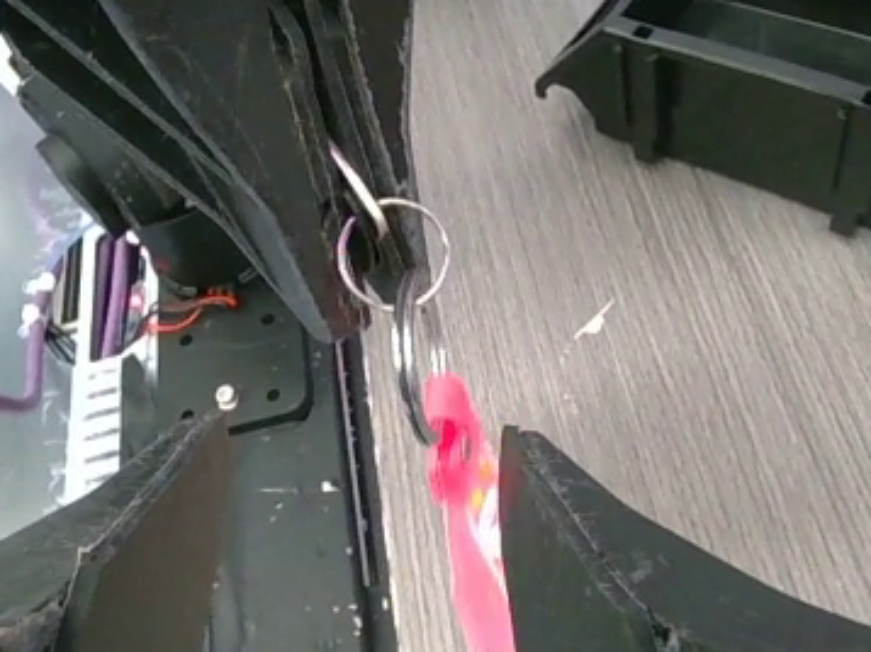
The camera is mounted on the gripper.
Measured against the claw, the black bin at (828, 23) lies right.
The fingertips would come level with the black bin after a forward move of 31.3 cm.
